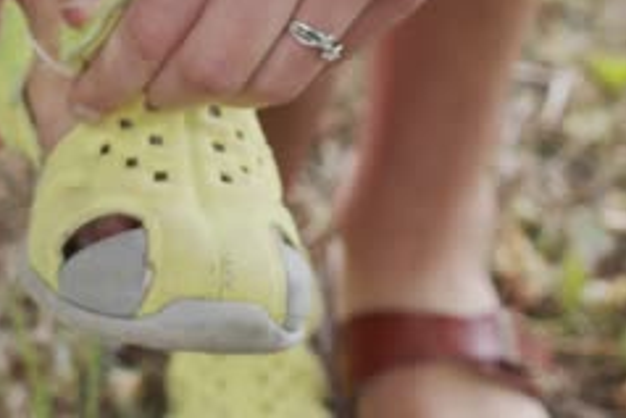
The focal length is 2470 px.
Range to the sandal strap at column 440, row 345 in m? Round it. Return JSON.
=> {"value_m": 0.87}
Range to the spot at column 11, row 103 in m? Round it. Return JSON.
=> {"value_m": 0.73}
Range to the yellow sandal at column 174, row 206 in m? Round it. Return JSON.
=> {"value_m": 0.67}
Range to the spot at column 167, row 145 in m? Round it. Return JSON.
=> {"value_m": 0.68}
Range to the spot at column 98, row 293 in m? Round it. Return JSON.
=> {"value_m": 0.67}
